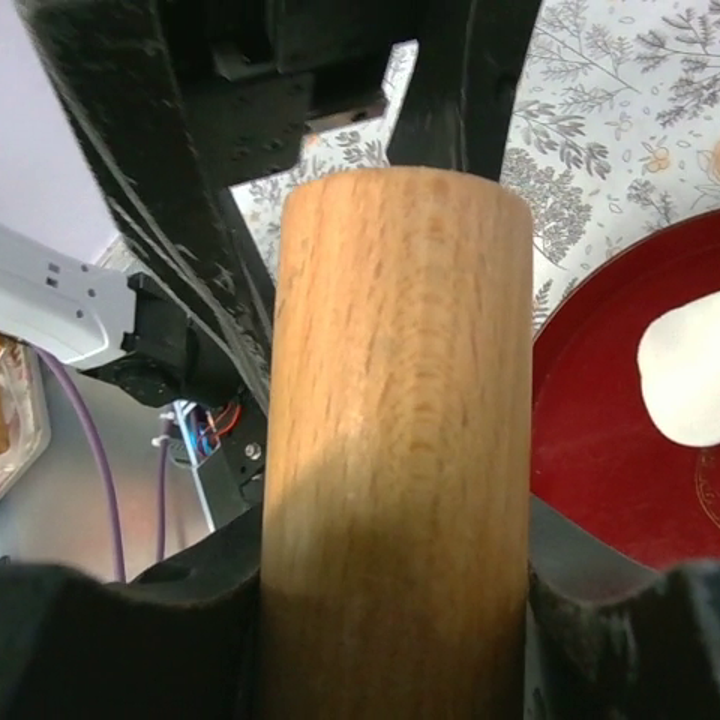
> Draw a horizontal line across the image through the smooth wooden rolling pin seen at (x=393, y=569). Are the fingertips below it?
No.
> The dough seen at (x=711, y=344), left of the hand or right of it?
Right, as far as I can tell.
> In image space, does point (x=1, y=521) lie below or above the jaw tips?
In the picture, point (x=1, y=521) is below the jaw tips.
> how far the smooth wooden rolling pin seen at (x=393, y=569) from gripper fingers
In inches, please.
Close to 3 in.
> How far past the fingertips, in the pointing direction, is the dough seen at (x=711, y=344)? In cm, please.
Approximately 17 cm.
